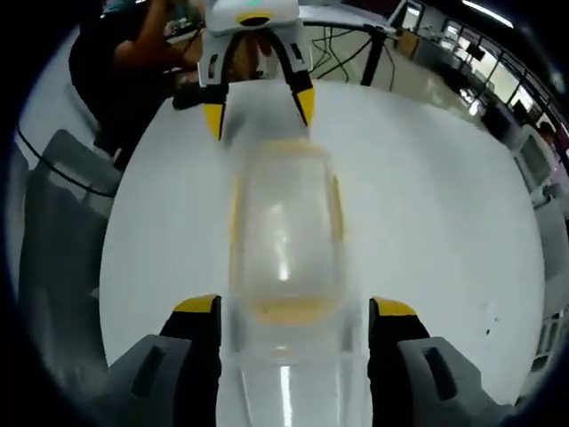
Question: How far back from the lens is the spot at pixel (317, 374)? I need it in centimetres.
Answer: 12.9cm

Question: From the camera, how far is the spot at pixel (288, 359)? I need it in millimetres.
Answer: 136mm

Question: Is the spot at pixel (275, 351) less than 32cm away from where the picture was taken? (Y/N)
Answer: Y

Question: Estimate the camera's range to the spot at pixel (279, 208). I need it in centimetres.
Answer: 19.3cm

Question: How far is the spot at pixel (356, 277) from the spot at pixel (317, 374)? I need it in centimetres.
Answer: 10.4cm

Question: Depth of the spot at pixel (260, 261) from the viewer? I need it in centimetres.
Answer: 17.2cm

